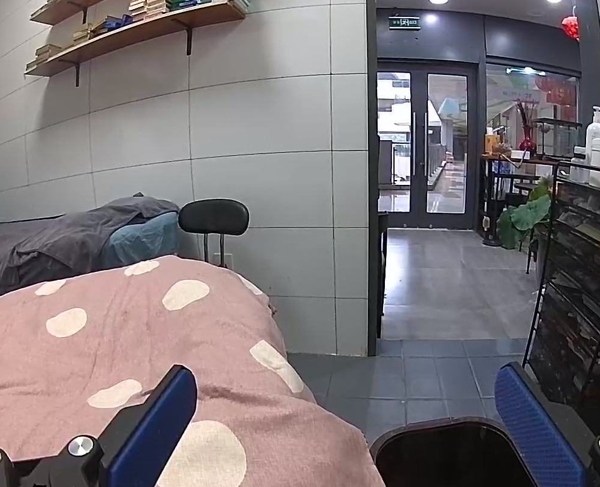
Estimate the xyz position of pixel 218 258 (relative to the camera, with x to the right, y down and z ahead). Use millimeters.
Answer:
(-323, 58, 1446)

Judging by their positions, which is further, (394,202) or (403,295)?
(394,202)

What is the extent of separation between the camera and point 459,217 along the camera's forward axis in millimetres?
4224

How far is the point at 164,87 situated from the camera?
142.9 cm

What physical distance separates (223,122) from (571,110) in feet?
14.460

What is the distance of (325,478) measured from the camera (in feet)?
0.719

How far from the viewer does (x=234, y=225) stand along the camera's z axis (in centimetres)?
133.0

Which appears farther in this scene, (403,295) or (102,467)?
(403,295)

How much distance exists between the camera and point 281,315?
1.585m

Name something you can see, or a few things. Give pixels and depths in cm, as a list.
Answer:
- dark trash bin [443,435]: 44.9 cm
- black stool [213,218]: 136.5 cm
- grey blanket [43,241]: 92.4 cm
- grey tiled floor [425,356]: 151.7 cm

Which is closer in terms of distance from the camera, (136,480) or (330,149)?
(136,480)

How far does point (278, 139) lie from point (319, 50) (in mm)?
381

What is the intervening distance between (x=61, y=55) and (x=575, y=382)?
2395 mm

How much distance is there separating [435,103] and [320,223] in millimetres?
3320

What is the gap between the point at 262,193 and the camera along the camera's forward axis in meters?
1.460

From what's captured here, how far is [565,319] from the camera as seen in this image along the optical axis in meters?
0.971

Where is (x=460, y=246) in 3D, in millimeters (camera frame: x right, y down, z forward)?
(1641, 15, 3585)

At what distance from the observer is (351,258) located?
1.456 m
